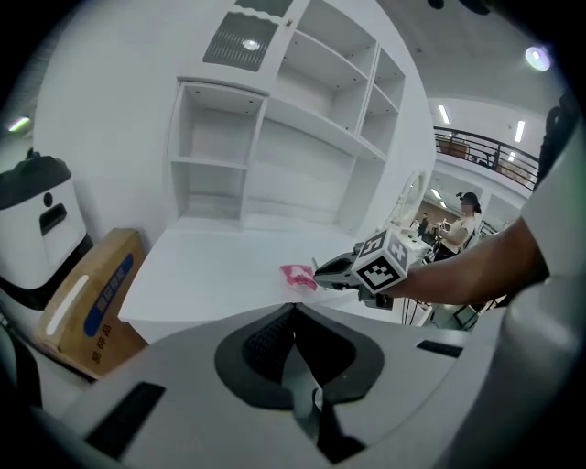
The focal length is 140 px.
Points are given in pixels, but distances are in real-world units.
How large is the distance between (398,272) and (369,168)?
0.827 metres

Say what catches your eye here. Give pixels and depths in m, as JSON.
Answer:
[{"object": "packet", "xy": [298, 274], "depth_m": 0.359}]

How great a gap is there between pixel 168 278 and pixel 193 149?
1.906 ft

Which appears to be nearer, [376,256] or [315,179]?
[376,256]

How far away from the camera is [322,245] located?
2.070 feet

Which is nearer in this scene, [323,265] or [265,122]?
[323,265]

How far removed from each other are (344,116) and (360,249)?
2.286 ft

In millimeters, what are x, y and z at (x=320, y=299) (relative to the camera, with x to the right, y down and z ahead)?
(74, 168, 339)

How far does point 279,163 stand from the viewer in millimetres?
698

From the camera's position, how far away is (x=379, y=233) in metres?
0.229

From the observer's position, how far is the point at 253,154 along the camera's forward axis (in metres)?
0.425

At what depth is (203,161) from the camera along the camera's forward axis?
372 mm

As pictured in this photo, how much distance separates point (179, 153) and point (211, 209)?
315 millimetres

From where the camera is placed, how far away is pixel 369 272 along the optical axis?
0.199m

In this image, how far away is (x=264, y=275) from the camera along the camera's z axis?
37.1 cm

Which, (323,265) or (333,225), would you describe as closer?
(323,265)

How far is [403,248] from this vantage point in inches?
7.83

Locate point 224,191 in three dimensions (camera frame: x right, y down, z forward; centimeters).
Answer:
(-34.2, -22.6, 65.3)
